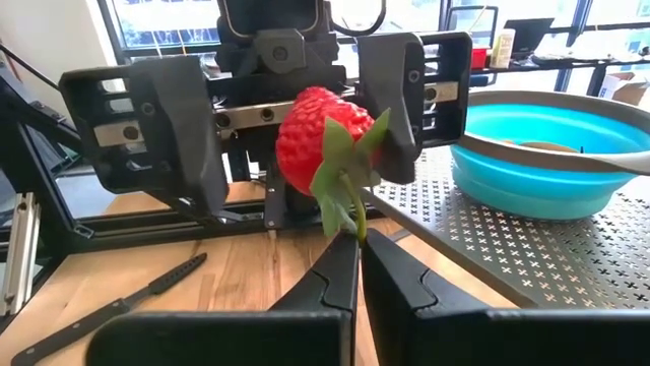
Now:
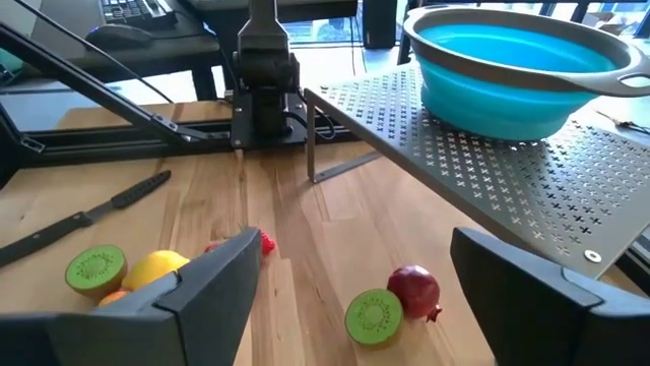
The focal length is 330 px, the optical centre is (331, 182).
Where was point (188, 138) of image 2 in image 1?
[224, 220]
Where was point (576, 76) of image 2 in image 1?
[616, 157]
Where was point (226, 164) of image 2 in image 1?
[260, 245]
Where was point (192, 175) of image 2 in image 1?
[226, 257]
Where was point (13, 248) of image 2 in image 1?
[54, 339]
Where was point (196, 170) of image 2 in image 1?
[230, 252]
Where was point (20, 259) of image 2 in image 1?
[59, 351]
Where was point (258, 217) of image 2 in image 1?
hidden
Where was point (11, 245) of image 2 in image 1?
[52, 336]
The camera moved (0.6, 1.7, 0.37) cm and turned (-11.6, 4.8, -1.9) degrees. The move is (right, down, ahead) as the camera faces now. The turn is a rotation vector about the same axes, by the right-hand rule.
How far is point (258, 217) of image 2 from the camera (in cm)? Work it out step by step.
Match in image 1: hidden, so can't triangulate
Estimated depth ≈ 40.8 cm
